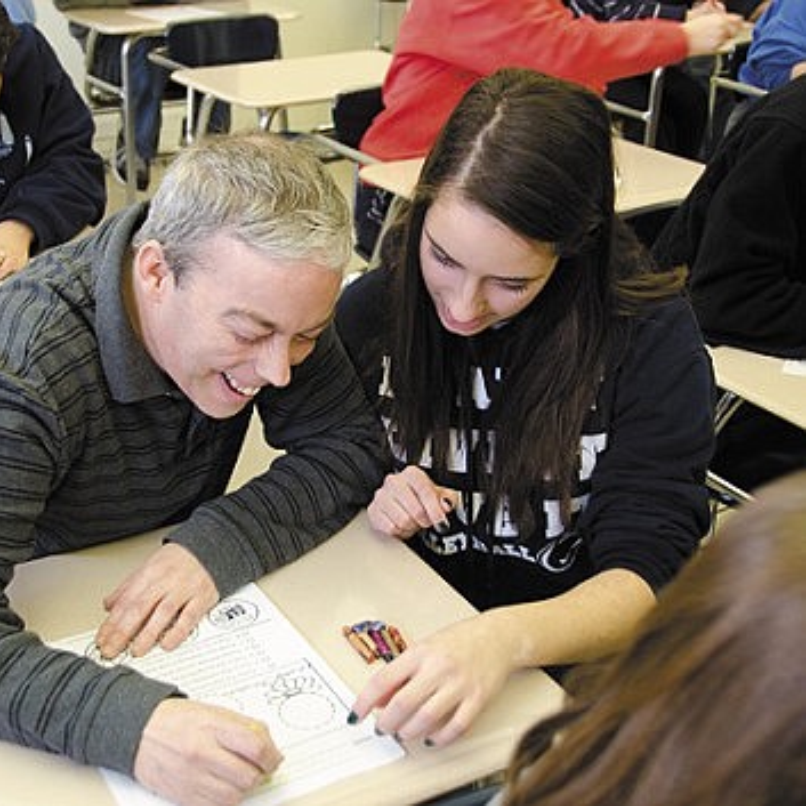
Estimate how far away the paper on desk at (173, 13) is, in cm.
433.8
